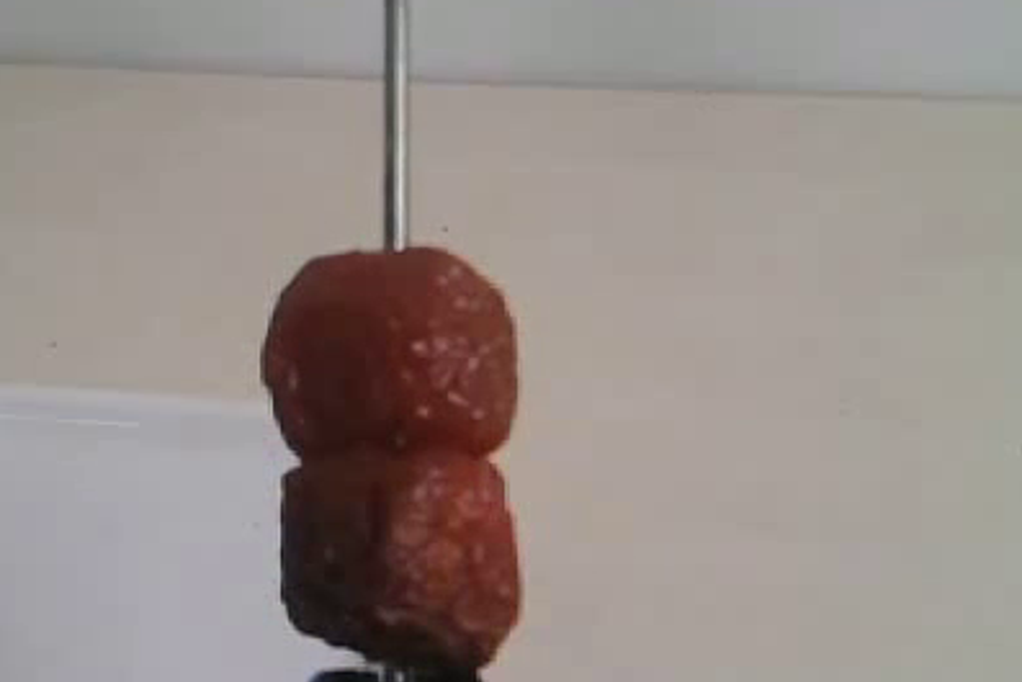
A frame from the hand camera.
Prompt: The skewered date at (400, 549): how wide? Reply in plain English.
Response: roughly 2.1cm

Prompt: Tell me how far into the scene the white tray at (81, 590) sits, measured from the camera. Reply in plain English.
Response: 35.4cm.

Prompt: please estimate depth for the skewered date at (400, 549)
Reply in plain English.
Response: It's roughly 10.4cm from the lens.

